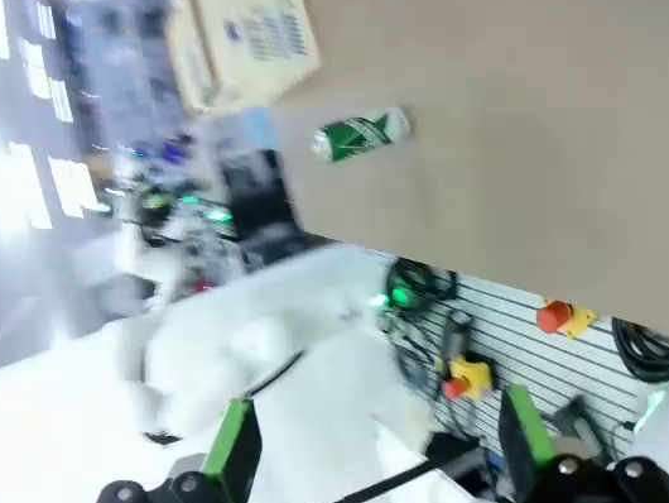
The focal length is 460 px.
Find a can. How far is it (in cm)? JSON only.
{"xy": [340, 140], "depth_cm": 56.6}
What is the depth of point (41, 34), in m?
3.730
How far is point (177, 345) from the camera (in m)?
1.777
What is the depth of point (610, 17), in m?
0.288
